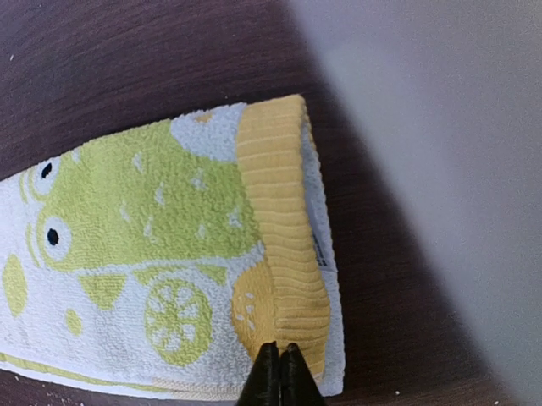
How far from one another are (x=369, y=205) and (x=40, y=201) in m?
0.159

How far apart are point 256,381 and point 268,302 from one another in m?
0.031

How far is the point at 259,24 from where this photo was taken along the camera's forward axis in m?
0.121

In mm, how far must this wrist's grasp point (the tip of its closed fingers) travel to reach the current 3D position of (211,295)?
33

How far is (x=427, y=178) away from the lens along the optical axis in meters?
0.106

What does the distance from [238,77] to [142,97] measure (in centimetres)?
4.9

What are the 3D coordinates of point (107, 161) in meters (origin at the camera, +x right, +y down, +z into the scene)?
(-0.071, -0.017, 0.107)

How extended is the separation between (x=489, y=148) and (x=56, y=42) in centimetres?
27.0

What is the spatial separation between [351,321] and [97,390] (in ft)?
0.437

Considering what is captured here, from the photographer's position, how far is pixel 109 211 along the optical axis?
10.8cm

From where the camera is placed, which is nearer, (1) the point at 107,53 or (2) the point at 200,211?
(2) the point at 200,211

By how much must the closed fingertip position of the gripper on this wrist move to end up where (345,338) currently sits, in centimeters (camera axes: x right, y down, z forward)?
(2.7, 0.0, 1.1)

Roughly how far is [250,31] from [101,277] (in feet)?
0.438

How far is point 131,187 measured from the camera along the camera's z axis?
0.345 feet

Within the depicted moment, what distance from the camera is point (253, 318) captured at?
0.096 metres

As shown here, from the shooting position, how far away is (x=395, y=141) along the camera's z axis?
4.28 inches

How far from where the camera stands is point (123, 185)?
106mm

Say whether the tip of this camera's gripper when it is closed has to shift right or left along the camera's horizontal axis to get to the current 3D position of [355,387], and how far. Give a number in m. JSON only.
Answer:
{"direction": "right", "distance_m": 0.032}

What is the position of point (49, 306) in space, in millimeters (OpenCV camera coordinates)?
(-120, 56, 113)

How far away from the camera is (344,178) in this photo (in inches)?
4.33

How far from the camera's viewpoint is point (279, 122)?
8.7 cm

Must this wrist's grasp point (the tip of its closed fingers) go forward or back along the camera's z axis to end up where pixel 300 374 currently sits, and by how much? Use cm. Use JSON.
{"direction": "back", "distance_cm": 2.2}

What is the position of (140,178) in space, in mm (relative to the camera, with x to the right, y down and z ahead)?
(-53, -9, 104)

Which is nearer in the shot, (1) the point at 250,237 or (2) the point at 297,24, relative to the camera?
(1) the point at 250,237

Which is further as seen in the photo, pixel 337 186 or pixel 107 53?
pixel 107 53
